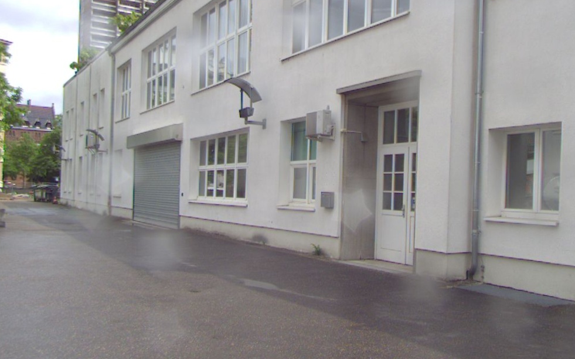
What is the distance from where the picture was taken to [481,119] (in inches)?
384

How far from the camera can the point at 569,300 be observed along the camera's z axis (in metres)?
8.14

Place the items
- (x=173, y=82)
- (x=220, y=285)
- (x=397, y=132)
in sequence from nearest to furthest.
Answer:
(x=397, y=132)
(x=220, y=285)
(x=173, y=82)

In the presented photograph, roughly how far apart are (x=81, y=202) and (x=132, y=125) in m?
11.2

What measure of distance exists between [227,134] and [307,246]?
21.9ft

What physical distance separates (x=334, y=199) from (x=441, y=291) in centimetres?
346

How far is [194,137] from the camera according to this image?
20.5 meters

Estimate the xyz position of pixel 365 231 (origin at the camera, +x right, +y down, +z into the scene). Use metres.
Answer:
(1.70, 1.10, 12.60)

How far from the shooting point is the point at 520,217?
8.98 metres

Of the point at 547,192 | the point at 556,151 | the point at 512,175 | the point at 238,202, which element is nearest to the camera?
the point at 556,151

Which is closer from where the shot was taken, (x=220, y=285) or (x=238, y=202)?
(x=238, y=202)

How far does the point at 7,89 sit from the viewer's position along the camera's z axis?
54.7 m

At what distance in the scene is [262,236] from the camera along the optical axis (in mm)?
15274

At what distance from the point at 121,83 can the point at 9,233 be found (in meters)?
15.1

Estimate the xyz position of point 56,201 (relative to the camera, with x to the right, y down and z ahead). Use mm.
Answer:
(-16126, 1456, 40058)

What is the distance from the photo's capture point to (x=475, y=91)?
9823 millimetres

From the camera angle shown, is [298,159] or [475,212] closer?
[475,212]

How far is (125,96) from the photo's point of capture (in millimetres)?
28933

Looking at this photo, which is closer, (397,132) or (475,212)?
(475,212)

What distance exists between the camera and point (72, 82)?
39109 millimetres

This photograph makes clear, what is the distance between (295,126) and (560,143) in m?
7.59

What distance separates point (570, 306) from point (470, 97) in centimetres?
373

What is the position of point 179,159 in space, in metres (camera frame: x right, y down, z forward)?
(-3.95, -0.68, 20.97)
